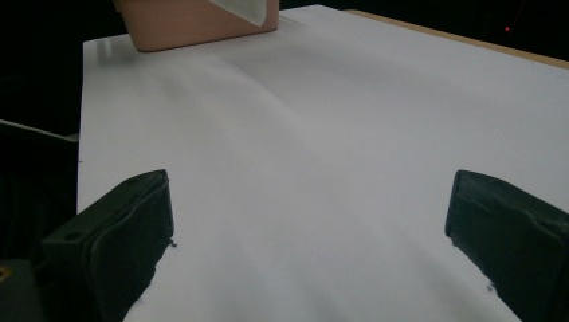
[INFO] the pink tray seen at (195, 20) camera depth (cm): 42.8
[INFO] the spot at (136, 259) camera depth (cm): 6.6
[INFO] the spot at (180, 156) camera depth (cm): 23.0
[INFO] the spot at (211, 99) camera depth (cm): 30.5
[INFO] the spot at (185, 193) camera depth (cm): 19.6
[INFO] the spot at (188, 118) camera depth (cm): 27.6
